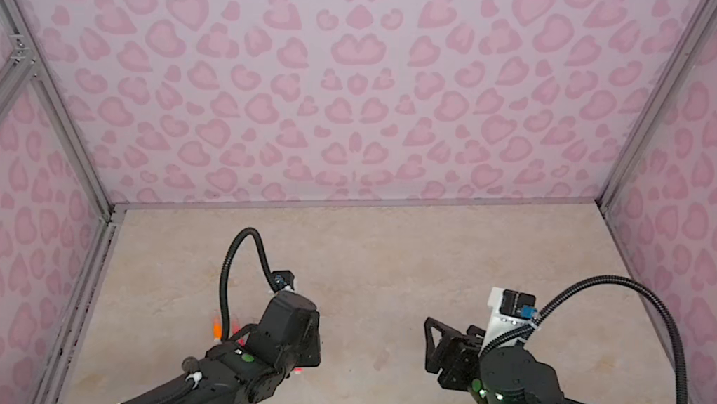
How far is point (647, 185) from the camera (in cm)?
112.2
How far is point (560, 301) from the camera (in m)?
0.604
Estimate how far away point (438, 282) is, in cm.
108.9
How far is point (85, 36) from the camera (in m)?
0.954
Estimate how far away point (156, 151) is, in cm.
114.7
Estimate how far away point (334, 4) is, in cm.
92.0
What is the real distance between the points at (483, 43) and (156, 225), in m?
0.792
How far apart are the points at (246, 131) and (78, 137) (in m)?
0.352
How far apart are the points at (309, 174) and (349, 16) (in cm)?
37.3
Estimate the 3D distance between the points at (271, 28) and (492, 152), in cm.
54.7
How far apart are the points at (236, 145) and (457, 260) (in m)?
0.540
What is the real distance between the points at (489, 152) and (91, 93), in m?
0.839
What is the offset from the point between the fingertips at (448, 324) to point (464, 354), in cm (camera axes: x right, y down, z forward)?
-0.6, 2.0, -10.8
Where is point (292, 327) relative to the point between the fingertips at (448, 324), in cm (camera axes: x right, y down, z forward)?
-21.5, -0.5, -5.7
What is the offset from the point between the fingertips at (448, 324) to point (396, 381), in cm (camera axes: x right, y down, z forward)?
-4.5, 13.4, 21.3
